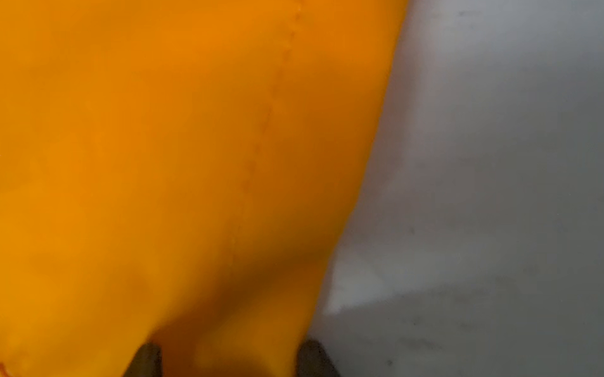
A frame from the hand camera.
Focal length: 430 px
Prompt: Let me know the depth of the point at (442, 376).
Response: about 9.8cm

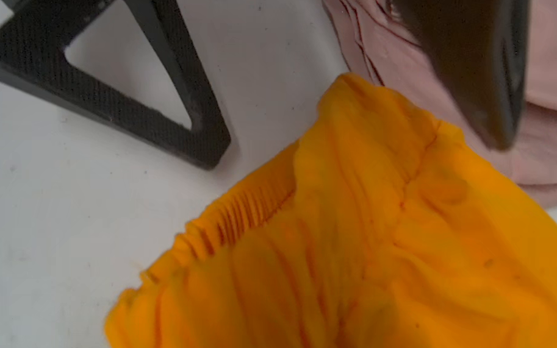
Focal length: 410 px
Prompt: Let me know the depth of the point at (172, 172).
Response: about 17.1cm

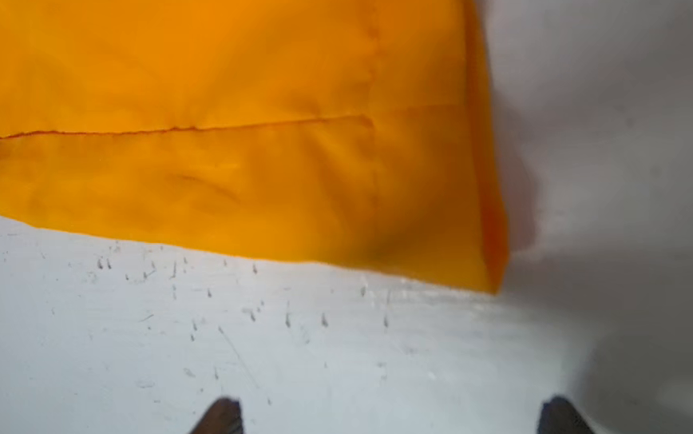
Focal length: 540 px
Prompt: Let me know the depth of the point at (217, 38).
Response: about 12.0cm

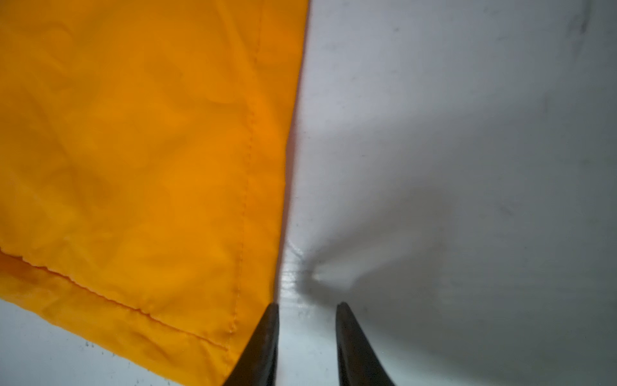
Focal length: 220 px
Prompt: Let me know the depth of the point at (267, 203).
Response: about 10.4cm

